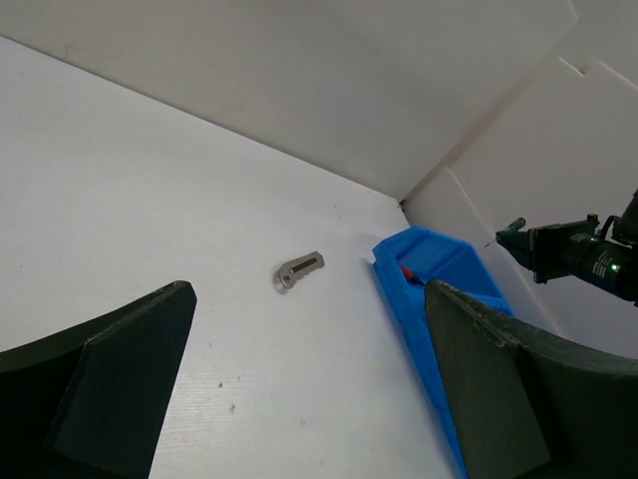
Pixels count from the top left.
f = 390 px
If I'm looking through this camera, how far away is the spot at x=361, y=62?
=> roughly 0.705 m
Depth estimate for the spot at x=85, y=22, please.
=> roughly 0.535 m
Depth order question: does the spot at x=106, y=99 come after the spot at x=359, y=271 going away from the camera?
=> no
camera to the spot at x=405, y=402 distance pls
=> roughly 0.575 m
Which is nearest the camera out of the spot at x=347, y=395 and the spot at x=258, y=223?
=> the spot at x=347, y=395
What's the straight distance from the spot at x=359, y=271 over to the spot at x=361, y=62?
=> roughly 0.380 m
